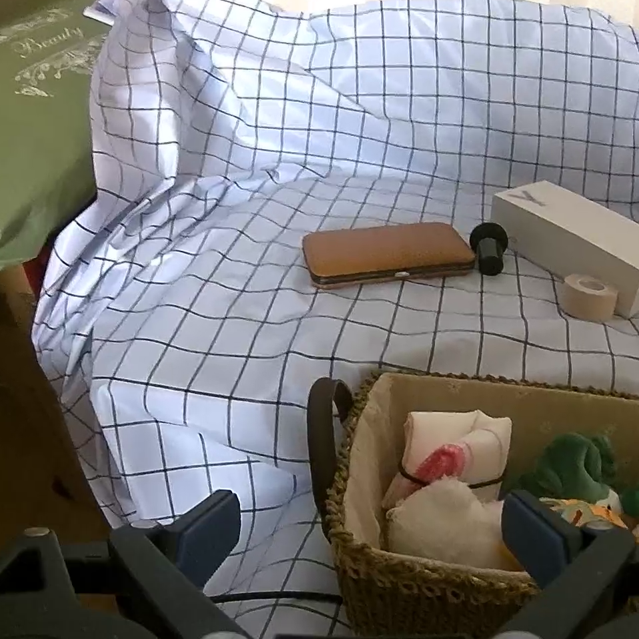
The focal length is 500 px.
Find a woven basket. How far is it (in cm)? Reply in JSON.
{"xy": [422, 588], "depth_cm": 17.7}
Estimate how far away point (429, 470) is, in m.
0.281
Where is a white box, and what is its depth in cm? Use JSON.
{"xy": [582, 245], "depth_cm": 40.7}
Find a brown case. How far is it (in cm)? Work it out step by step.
Pixel: (389, 256)
Edges: (304, 260), (469, 246)
Size in the image = sqrt((469 - 304)^2 + (260 - 246)^2) = 166 px
Real size ≈ 15.3 cm
Depth = focal length * real size / size in the image = 500 * 15.3 / 166 = 46.1 cm
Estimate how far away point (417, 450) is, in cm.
29.2
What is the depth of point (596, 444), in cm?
30.6
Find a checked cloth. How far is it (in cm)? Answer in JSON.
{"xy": [422, 148], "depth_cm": 60.2}
